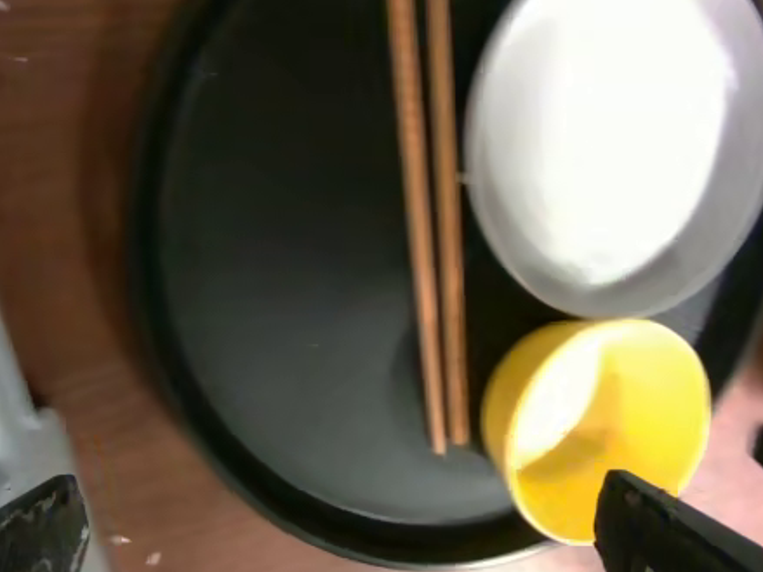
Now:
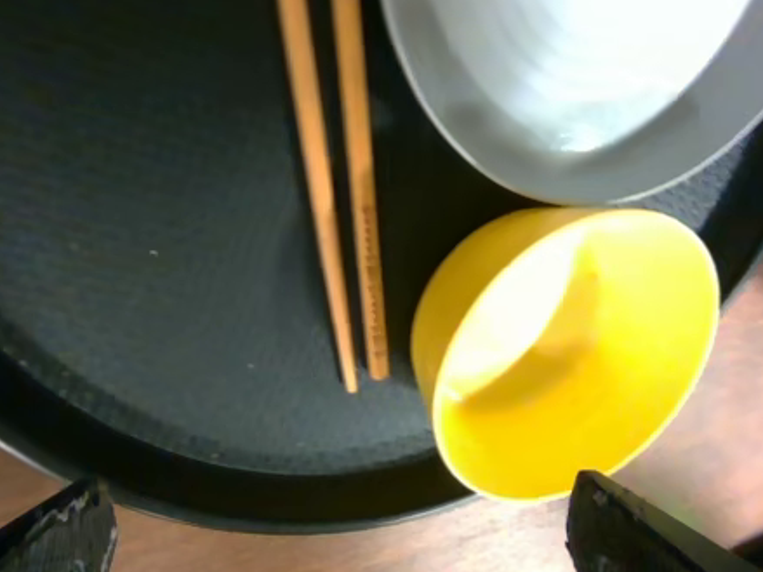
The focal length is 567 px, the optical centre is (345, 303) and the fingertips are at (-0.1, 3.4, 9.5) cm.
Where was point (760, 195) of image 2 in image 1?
[734, 320]
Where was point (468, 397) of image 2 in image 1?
[528, 467]
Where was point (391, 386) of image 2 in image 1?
[469, 453]
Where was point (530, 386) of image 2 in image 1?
[574, 462]
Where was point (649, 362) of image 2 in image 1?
[660, 445]
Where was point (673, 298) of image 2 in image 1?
[675, 390]
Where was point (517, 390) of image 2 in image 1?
[563, 464]
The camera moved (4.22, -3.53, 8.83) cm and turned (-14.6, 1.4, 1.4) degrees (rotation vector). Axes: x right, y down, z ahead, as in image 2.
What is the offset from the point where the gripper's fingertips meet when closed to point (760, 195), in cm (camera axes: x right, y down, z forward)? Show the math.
Match in image 1: (734, 320)
Lens distortion: small
Without the rotation = (734, 320) rotated by (14.6, -1.4, -1.4) degrees = (723, 165)
Parallax in x = 723 - 760 = -37 px
Pixels from centre = 723 - 345 = 378 px
Depth = (focal length · move right - pixels from centre · move ahead) / parallax = (567 · 4.22 - 378 · 8.83) / (-37) = (2392.74 - 3337.74) / (-37) = -945 / (-37) = 25.5 cm
Right of the camera ≈ 19.0 cm
Down from the camera ≈ -5.0 cm
From the fingertips = (right, down, depth) - fingertips = (19.0, -5.0, 25.5) - (-0.1, 3.4, 9.5) = (19.1, -8.4, 16.0) cm
Between the fingers? no
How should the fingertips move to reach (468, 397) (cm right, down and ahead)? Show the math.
Match in image 1: (528, 467)
Lens distortion: small
Without the rotation = (528, 467) rotated by (14.6, -1.4, -1.4) degrees = (508, 313)
Parallax in y = 313 - 397 = -84 px
Pixels from centre = 313 - 303 = 10 px
Depth = (focal length · move down - pixels from centre · move ahead) / parallax = (567 · (-3.53) - 10 · 8.83) / (-84) = (-2001.51 - 88.3) / (-84) = -2089.81 / (-84) = 24.9 cm
Right of the camera = (x - centre x) · depth / focal length = (468 - 345) · 24.9 / 567 = 5.4 cm
Down from the camera = (y - centre y) · depth / focal length = (397 - 303) · 24.9 / 567 = 4.1 cm
From the fingertips = (right, down, depth) - fingertips = (5.4, 4.1, 24.9) - (-0.1, 3.4, 9.5) = (5.5, 0.7, 15.4) cm
Between the fingers? no
